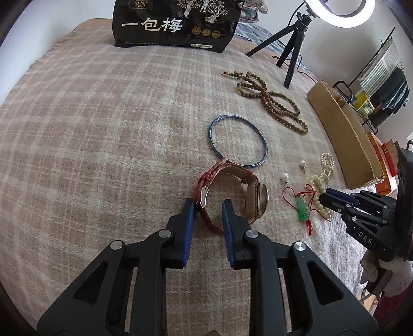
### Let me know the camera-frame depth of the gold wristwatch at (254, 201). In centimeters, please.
~12.3 centimeters

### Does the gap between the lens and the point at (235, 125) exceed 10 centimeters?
yep

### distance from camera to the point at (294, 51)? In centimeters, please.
~25.8 centimeters

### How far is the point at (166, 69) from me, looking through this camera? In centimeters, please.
~19.4 centimeters

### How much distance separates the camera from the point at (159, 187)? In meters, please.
~0.122 meters

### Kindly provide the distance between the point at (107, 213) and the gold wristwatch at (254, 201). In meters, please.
~0.117 meters

